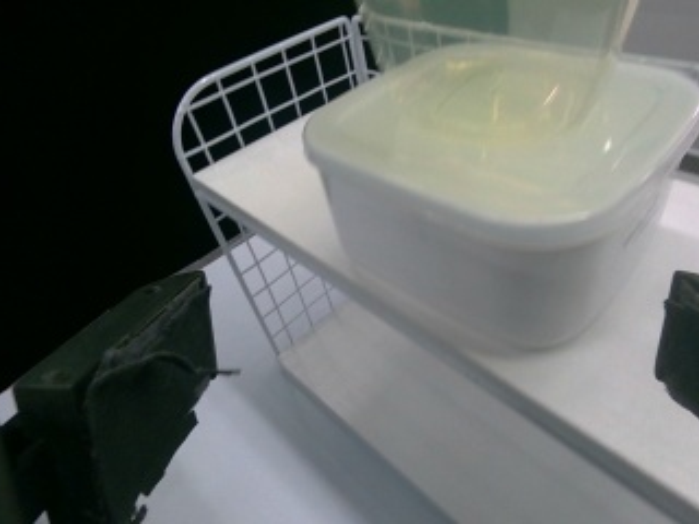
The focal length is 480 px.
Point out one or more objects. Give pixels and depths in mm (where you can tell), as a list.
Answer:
- rack (258, 99)
- container (496, 197): 130 mm

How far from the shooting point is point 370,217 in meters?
0.175

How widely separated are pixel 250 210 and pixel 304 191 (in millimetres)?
32

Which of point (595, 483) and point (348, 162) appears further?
point (595, 483)

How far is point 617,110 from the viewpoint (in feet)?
0.515

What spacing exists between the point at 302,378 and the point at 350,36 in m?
0.276

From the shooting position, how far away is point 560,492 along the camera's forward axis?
0.295m

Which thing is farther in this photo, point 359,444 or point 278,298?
point 278,298

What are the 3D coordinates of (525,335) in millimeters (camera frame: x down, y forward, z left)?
(25, 155, -59)

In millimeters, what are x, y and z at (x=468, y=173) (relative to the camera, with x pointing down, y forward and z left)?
(-27, 142, -36)

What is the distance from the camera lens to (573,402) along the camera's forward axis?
5.76 inches

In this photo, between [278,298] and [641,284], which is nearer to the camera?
[641,284]

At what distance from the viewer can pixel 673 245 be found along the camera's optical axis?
187 millimetres

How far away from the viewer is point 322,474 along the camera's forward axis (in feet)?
1.174

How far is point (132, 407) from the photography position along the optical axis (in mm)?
70

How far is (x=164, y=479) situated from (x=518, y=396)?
32.7 centimetres

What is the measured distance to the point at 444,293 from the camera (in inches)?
6.73

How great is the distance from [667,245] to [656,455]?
3.81 inches
